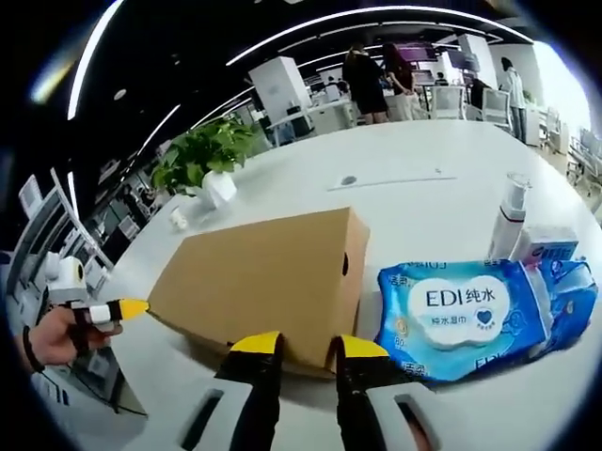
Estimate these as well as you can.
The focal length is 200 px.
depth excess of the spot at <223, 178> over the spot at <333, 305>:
493 mm
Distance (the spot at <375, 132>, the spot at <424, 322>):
785 mm
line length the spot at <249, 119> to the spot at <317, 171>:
5853 mm
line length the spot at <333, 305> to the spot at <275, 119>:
5780 mm
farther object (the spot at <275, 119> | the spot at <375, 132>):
The spot at <275, 119>
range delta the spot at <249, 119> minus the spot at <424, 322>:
4791 mm
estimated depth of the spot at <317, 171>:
548 mm
